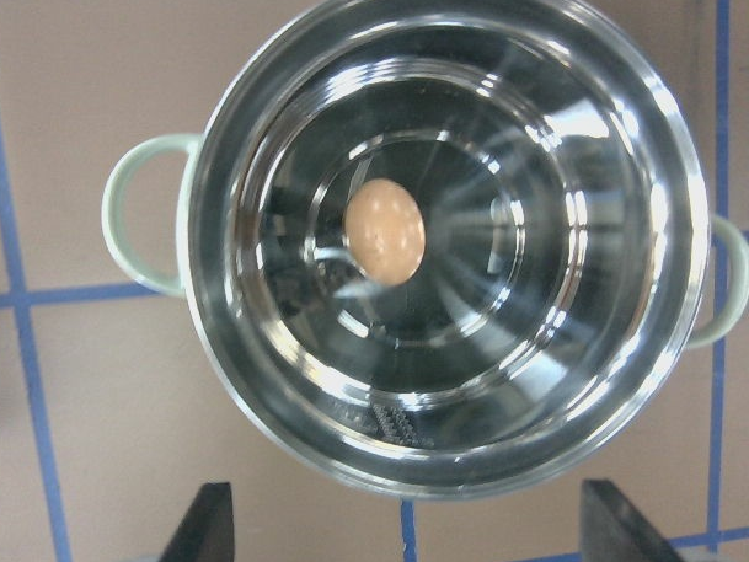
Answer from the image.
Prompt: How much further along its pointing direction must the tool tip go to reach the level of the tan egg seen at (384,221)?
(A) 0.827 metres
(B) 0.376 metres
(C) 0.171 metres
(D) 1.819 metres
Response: C

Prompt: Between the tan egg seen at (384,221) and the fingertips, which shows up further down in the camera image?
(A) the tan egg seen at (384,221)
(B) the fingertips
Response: B

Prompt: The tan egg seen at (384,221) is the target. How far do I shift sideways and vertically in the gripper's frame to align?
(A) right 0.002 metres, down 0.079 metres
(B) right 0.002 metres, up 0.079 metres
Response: B

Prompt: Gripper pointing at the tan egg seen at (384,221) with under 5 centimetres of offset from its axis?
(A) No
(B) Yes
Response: A

